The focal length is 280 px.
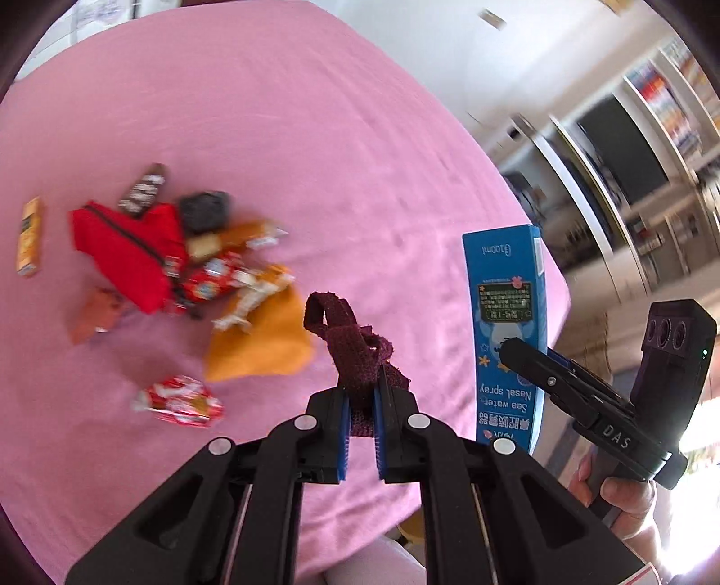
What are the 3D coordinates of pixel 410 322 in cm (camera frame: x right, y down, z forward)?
(6.9, 3.1, 38.6)

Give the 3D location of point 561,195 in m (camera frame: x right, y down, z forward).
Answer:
(1.110, -0.587, 1.159)

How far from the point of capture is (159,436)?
0.218 m

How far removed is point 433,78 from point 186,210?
6.036 feet

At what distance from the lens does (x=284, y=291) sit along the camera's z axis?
0.917 feet

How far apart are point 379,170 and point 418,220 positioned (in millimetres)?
118

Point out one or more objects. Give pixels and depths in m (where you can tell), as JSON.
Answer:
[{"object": "dark maroon fabric band", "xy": [349, 347]}, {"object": "red pouch", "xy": [126, 257], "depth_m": 0.213}, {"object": "pink bed", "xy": [315, 135], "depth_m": 0.434}, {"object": "orange carton", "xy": [29, 243]}, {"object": "loose red wrapper", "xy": [180, 401], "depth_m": 0.225}, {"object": "orange cloth", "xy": [261, 342], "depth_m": 0.257}]

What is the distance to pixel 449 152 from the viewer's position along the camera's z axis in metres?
0.586

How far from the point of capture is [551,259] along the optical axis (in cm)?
64.8

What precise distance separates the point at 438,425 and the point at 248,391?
260mm

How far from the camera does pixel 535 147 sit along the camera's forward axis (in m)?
1.002

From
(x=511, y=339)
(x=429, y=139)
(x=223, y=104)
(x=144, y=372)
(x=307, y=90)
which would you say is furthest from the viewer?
(x=429, y=139)

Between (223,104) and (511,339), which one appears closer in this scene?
(511,339)

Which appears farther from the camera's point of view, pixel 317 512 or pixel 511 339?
pixel 317 512

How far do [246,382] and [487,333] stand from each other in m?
0.247

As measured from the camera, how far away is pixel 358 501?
26.9 centimetres

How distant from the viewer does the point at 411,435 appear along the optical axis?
7.2 centimetres

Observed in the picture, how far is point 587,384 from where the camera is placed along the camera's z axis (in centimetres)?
10.6
